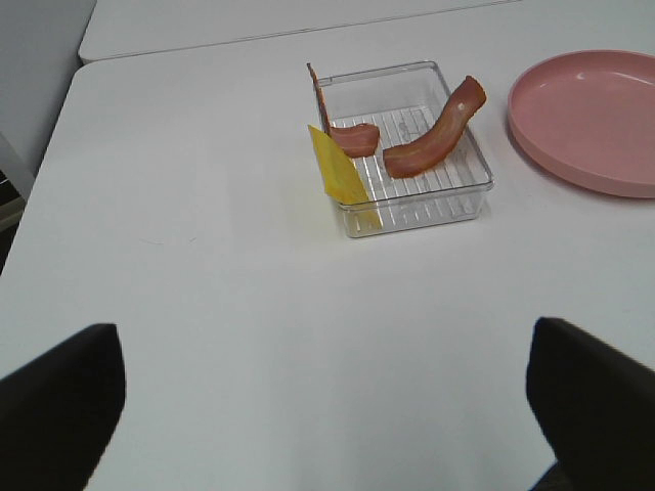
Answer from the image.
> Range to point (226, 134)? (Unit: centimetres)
Somewhere near 56.7 cm.
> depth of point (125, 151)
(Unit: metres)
The camera is 0.561 m from point (125, 151).
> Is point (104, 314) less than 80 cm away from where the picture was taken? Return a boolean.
true
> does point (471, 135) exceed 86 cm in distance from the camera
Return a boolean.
false
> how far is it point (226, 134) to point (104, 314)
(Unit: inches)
About 9.4 in apart.
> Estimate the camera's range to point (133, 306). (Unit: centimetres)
Roughly 42.9 cm.
